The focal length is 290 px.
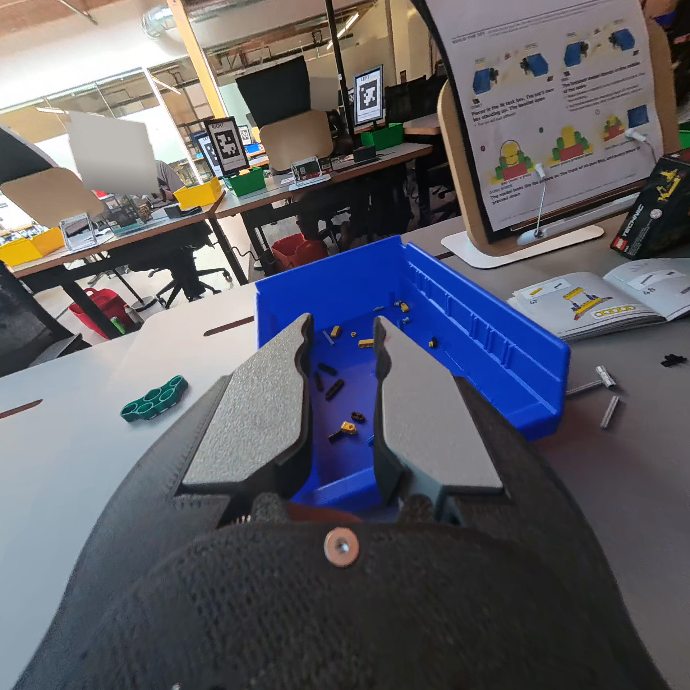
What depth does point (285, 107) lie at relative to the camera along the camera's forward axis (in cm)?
131.6

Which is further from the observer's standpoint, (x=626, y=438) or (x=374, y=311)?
(x=374, y=311)

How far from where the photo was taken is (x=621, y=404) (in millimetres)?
257

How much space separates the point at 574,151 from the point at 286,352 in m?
0.508

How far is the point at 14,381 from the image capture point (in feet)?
1.998

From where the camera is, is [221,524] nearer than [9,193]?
Yes

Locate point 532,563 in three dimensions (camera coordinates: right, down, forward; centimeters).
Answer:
(3.3, 3.8, 5.1)

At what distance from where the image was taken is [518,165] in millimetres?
380

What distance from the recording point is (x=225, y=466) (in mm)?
67

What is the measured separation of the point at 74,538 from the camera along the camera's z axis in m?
0.277

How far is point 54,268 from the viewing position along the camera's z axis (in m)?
1.590

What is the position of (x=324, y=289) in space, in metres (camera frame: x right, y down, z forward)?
(-0.029, -0.081, 0.419)

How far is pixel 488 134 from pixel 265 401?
0.450m

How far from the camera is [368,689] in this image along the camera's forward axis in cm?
3.7

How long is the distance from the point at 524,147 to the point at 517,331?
0.997 feet

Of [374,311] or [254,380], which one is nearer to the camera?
[254,380]

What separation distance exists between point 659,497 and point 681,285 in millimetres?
266

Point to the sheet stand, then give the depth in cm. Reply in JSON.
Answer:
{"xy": [541, 112], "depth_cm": 37.4}

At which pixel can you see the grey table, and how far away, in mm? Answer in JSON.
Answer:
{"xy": [74, 429], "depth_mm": 420}
